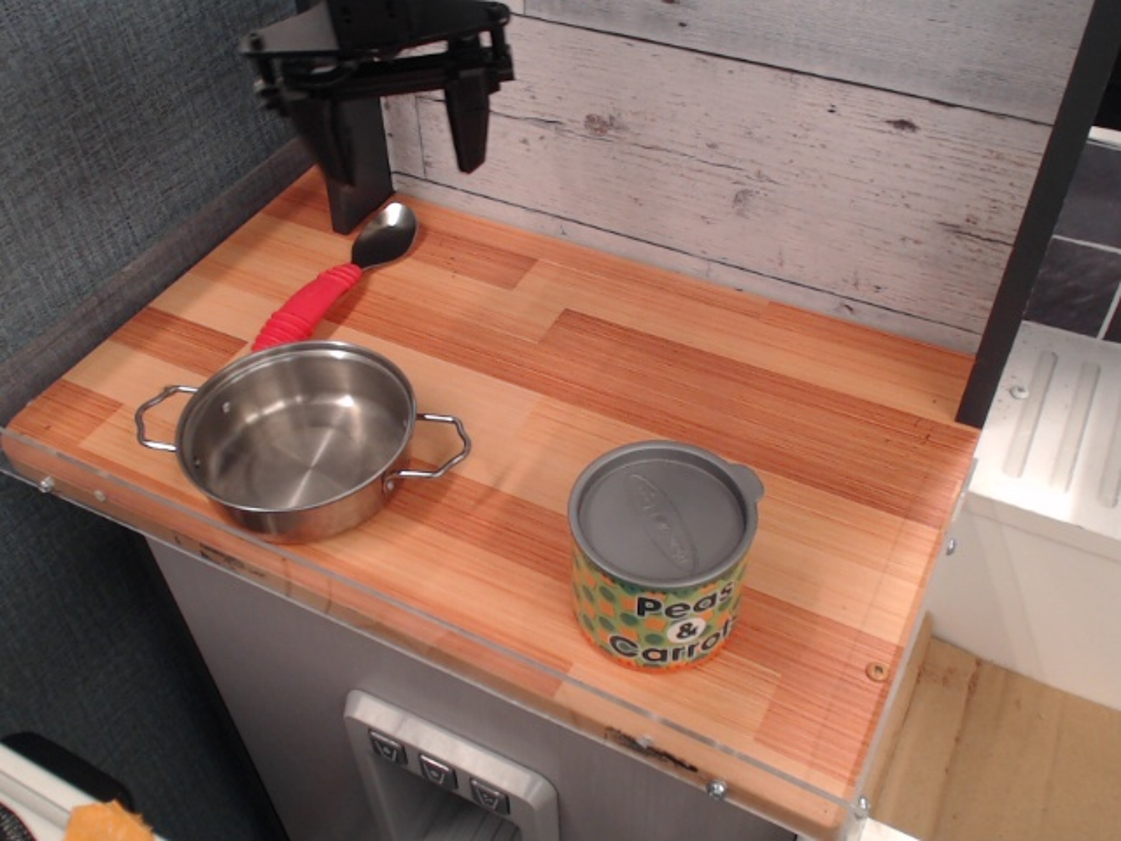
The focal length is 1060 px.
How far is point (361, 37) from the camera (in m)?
0.40
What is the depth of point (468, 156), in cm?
45.0
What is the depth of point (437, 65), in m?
0.42
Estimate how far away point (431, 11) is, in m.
0.41
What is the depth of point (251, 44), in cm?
41.1
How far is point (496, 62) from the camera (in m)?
0.42
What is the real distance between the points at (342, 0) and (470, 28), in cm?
4.9
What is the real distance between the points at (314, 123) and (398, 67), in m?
0.04
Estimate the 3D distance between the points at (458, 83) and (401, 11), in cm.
3.6
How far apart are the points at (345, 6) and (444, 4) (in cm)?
4.5
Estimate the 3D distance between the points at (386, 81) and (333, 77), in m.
0.02
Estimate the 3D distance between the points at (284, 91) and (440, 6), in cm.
7.0
